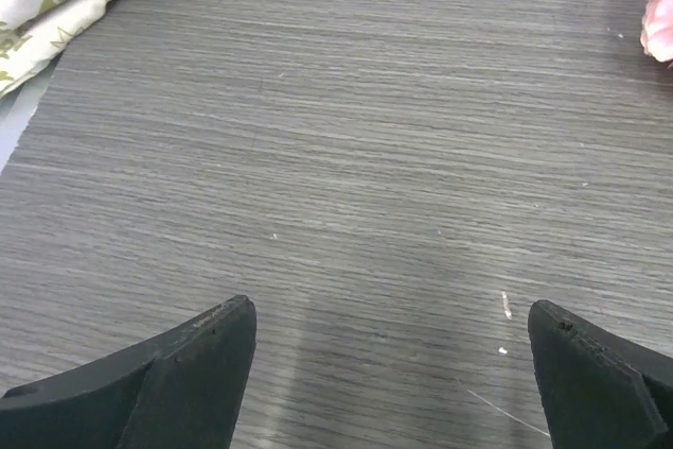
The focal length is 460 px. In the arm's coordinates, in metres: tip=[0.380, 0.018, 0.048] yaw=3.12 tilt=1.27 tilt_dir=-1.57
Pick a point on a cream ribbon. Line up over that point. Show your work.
Cream ribbon: at (16, 33)
Going straight down, the gripper lands at: (397, 333)
Offset right in the picture ≈ -0.197 m
Offset up in the picture ≈ 0.156 m
Picture right, in the arm's axes = (cos(yaw), sin(yaw)) = (cos(3.12), sin(3.12)) = (-1.000, 0.022)
Picture up, in the arm's axes = (-sin(yaw), cos(yaw)) = (-0.022, -1.000)
Move = offset right × picture right + offset up × picture up = -0.197 × (-1.000, 0.022) + 0.156 × (-0.022, -1.000) = (0.194, -0.160) m
New position = tip + move = (0.380, 0.018) + (0.194, -0.160) = (0.574, -0.142) m
Length of the move = √(0.194² + (-0.160)²) = 0.251 m
Lined up before moving (within 0.02 m)? 0.251 ≥ 0.02, so no
